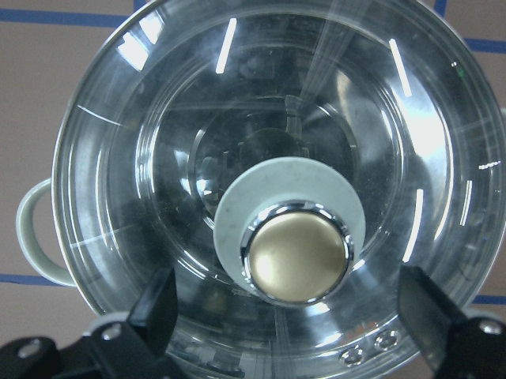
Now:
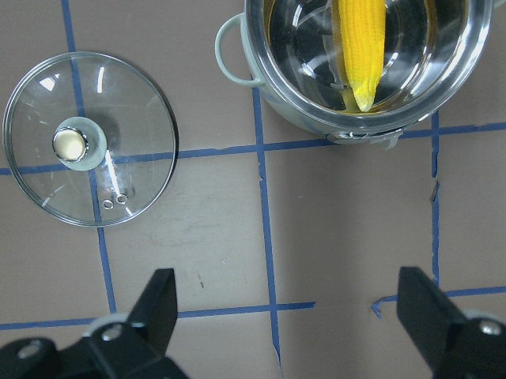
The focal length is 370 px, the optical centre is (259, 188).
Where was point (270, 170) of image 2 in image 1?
hidden
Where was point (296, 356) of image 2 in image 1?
out of view
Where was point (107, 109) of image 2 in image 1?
out of view
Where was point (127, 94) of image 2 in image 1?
out of view
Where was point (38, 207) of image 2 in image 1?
out of view
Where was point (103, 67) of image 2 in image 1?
out of view
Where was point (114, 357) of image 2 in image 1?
on the gripper
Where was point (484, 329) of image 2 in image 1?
on the gripper
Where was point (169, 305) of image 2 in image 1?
on the gripper
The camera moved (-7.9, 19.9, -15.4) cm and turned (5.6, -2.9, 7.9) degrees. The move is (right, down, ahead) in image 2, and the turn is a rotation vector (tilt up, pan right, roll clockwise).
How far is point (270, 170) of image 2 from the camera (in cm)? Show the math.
Same point in image 1: hidden, so can't triangulate
Depth by eye: about 51.0 cm
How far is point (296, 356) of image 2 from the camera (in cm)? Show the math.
Same point in image 1: out of view, so can't triangulate
Depth by eye: about 55.5 cm
